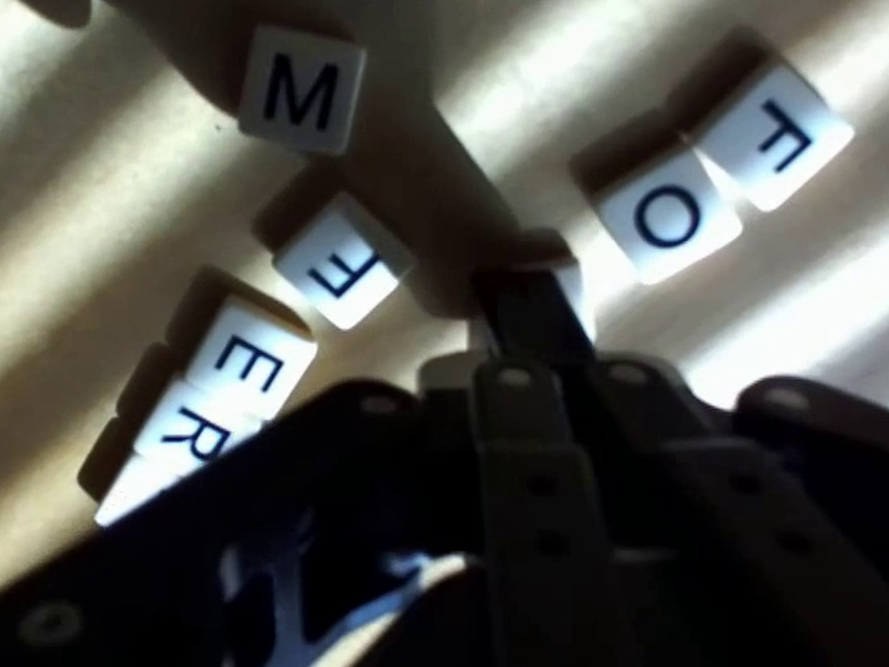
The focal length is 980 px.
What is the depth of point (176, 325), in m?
0.178
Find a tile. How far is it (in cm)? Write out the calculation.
Position in the image: (779, 133)
Edges: (733, 177), (816, 94)
Size in pixels = √((816 − 733)² + (177 − 94)²) = 117 px
Actual size ≈ 1.8 cm
Distance = focal length × actual size / size in pixels = 980 × 1.8 / 117 = 15.1 cm
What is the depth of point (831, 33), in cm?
15.6
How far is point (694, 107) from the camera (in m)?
0.161
